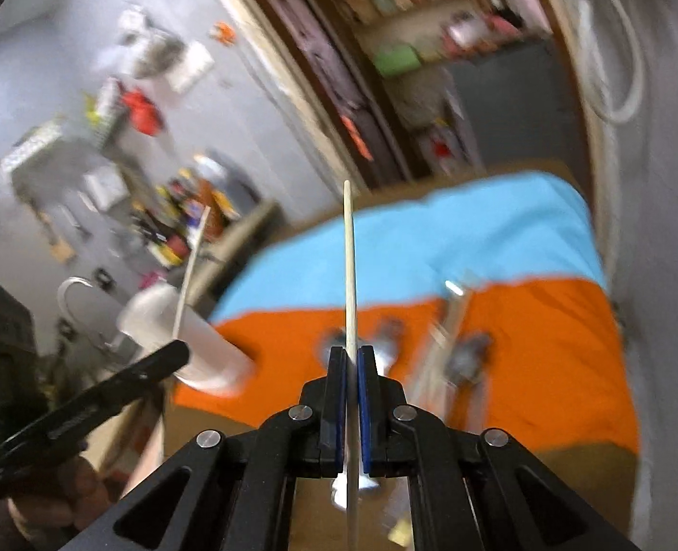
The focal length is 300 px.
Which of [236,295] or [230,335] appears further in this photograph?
[236,295]

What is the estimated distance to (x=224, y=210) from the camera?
83.2cm

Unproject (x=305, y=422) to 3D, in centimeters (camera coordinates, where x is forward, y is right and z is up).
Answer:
(7.3, -0.9, -4.0)

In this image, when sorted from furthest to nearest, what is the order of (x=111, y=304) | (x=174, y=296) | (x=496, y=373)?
(x=111, y=304)
(x=174, y=296)
(x=496, y=373)

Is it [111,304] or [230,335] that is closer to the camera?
[230,335]

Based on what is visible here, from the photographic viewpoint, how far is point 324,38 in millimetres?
1050

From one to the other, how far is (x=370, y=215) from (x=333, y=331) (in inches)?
7.38

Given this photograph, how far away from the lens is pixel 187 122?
0.75 meters

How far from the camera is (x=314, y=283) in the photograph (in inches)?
14.54

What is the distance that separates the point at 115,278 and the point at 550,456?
1194mm

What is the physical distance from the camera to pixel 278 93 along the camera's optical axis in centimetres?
64.2

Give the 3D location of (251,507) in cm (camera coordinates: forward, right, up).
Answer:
(4.4, -1.8, -4.7)

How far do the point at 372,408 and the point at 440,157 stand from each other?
64.44 inches

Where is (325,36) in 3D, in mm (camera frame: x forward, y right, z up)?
(1041, -71, 1114)

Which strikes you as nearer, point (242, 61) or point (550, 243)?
point (550, 243)

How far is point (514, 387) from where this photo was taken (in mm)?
166

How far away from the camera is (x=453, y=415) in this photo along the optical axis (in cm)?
17.5

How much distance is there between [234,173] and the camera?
847 millimetres

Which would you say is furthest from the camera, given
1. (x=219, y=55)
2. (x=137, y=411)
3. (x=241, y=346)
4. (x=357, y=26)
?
(x=357, y=26)

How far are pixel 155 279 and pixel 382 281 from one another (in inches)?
37.36

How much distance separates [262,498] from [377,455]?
0.03m

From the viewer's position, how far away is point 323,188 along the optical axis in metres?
0.81

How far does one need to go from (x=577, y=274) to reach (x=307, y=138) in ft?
2.28
